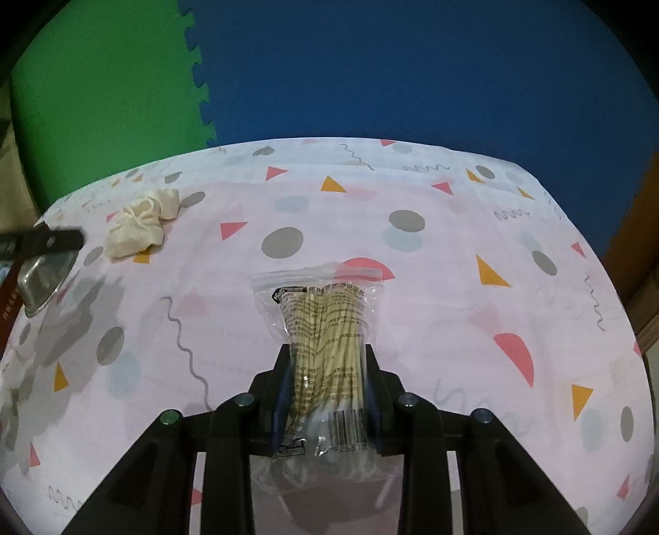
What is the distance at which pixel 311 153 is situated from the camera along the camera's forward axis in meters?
0.292

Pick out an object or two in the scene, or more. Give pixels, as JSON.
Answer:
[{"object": "dark red box", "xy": [9, 300]}]

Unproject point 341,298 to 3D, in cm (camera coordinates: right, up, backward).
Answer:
(0.8, -0.7, -12.7)

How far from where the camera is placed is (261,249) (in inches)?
7.09

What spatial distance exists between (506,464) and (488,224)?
214 millimetres

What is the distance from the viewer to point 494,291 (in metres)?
0.147

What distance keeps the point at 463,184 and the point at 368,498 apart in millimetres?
307

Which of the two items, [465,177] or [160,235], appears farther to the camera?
[465,177]

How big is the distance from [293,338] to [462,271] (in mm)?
125

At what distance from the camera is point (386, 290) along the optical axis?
0.152 meters

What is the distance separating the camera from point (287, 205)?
0.712ft

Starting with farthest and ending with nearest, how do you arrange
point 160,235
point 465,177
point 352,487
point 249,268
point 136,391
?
point 465,177 > point 160,235 > point 249,268 > point 136,391 > point 352,487

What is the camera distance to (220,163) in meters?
0.296

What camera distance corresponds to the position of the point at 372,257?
17.0cm

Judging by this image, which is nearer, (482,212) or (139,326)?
(139,326)

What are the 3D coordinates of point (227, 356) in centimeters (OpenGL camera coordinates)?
(-5.3, -3.9, -12.7)

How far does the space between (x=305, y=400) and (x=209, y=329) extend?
0.258 ft

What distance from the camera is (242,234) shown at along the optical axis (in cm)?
19.3
